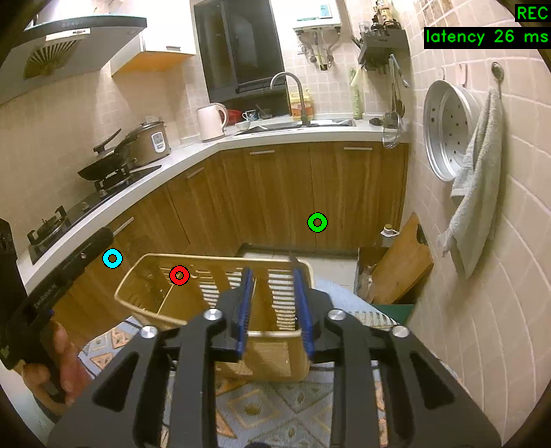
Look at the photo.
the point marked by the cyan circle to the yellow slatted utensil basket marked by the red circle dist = 588 millimeters
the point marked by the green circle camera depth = 1255 millimeters
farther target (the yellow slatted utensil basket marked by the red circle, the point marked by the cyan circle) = The point marked by the cyan circle
